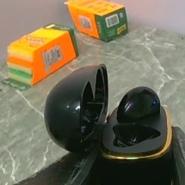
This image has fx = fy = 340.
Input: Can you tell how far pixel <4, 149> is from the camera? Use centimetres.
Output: Pixel <4, 149> sits about 55.0 centimetres away.
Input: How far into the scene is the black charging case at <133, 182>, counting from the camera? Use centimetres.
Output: It's 10.9 centimetres away.
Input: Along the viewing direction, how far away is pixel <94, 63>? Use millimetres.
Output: Maybe 738 millimetres.
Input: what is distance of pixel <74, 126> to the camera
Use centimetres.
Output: Roughly 9.8 centimetres.
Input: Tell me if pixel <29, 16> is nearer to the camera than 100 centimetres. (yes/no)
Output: Yes.
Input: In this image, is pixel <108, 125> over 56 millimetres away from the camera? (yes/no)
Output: Yes.
